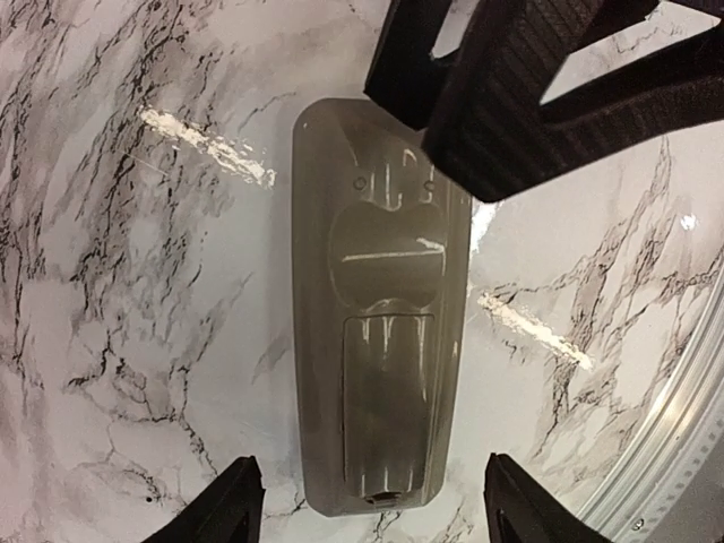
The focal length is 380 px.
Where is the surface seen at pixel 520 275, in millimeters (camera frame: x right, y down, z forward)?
(53, -1, 125)

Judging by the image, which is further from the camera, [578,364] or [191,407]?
[578,364]

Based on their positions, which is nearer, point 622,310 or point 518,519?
point 518,519

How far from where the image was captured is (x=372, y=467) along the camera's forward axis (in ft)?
0.346

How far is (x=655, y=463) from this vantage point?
6.80 inches

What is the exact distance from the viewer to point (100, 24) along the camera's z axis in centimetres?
8.3

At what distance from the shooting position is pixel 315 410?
102 mm

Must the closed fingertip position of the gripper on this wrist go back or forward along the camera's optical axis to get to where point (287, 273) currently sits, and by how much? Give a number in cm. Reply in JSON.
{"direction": "forward", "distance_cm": 1.9}

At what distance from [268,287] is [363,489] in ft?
0.227

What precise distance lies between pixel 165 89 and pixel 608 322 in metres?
0.182

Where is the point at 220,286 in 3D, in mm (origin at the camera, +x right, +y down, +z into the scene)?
(-45, 2, 109)

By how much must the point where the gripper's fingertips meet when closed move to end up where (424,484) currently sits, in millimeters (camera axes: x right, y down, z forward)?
(17, 14, 20)

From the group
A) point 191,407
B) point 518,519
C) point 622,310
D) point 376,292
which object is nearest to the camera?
point 518,519

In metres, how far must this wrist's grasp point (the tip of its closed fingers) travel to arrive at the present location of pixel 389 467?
0.015

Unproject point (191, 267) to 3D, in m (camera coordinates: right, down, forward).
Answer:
(-0.053, -0.004, 0.106)

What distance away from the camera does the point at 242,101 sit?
0.323 feet

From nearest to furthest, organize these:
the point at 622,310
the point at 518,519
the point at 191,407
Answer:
the point at 518,519
the point at 191,407
the point at 622,310

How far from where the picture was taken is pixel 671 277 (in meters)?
0.141

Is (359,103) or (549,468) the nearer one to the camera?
(359,103)

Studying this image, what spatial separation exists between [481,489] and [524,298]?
87 millimetres

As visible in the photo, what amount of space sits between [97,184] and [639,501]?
32.8cm

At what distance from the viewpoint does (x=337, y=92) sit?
10.3 centimetres

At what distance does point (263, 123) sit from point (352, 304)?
5.8cm

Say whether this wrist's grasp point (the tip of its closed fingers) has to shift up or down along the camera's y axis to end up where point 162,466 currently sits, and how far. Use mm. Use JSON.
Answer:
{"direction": "down", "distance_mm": 18}

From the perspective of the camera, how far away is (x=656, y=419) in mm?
161

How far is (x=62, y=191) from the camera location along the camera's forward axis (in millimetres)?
93

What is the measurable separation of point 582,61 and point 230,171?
0.428 ft
